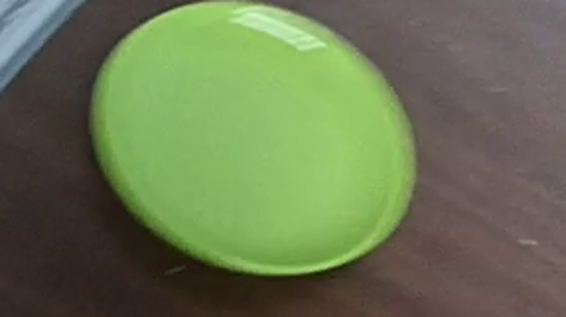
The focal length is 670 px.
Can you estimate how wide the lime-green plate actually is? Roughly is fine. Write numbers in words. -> one hundred fifty-two millimetres
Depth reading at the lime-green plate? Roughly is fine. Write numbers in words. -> three hundred eleven millimetres
